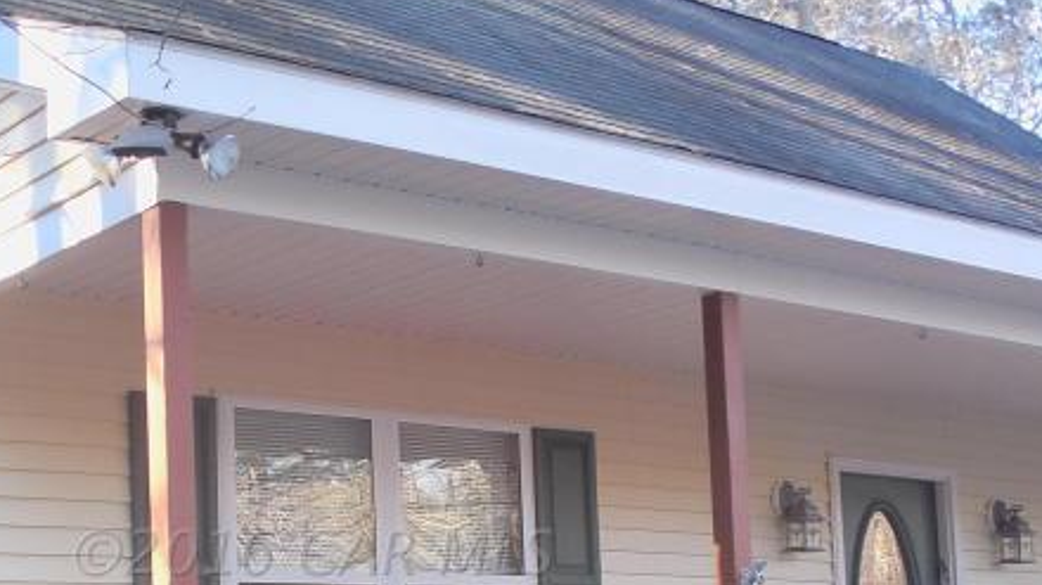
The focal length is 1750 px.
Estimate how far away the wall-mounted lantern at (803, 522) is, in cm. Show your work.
Edge pixels: (792, 480), (803, 555)
True size ~ 36.6 cm
Apparent size = sqrt((803 - 792)**2 + (555 - 480)**2) = 76 px
Depth = focal length * true size / apparent size = 1750 * 36.6 / 76 = 842.8 cm
